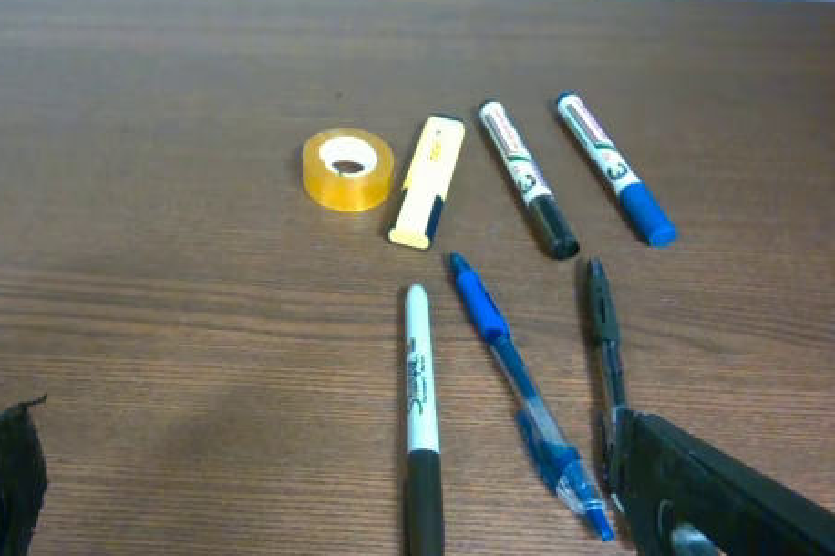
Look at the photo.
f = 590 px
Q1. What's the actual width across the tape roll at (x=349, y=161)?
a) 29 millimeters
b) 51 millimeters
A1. b

